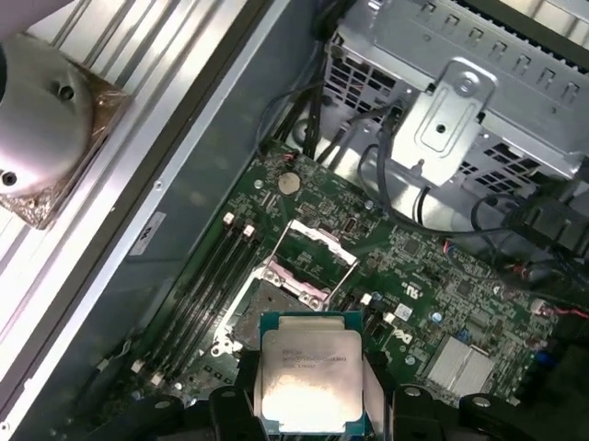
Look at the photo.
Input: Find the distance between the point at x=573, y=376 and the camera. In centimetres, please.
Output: That's 27 centimetres.
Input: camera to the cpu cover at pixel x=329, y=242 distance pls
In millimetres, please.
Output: It's about 316 millimetres away.
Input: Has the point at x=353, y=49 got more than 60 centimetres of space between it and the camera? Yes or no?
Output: no
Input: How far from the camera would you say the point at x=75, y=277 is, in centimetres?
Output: Close to 18 centimetres.
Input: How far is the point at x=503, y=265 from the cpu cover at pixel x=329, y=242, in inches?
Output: Straight line: 6 inches.
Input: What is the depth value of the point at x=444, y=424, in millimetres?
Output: The depth is 104 millimetres.
